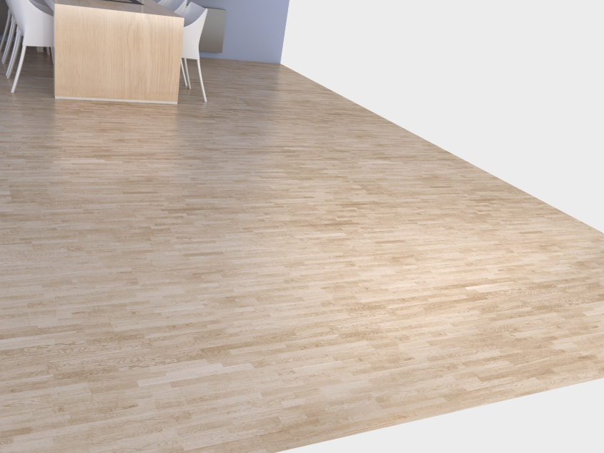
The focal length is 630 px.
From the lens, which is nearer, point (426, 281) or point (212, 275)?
point (212, 275)

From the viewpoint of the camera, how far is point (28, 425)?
1818 mm

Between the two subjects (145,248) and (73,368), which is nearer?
(73,368)

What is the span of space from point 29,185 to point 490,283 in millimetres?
2483

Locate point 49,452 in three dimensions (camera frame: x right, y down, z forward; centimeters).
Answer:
(-70, 63, 174)

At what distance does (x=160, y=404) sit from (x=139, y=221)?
1.40m

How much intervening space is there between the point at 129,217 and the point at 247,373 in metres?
1.36

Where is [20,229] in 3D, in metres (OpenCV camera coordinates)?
(-1.31, 0.01, 2.93)

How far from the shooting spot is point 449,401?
88.7 inches

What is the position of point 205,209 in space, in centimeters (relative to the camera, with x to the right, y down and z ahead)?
(-53, -9, 349)

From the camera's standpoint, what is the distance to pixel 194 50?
18.2ft

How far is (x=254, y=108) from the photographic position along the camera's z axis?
5.85 m

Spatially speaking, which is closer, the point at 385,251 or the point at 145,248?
the point at 145,248

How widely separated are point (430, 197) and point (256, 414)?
263 centimetres

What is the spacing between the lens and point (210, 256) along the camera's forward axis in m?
2.98

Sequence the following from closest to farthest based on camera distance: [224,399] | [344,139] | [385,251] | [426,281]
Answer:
1. [224,399]
2. [426,281]
3. [385,251]
4. [344,139]

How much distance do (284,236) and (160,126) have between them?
195 centimetres

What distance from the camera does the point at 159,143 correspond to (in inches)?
174

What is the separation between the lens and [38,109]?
4715mm

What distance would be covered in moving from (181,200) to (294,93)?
3.48 metres

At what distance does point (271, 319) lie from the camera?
256cm

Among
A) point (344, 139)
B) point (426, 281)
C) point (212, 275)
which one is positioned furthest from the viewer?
point (344, 139)

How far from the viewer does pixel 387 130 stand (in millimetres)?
5886
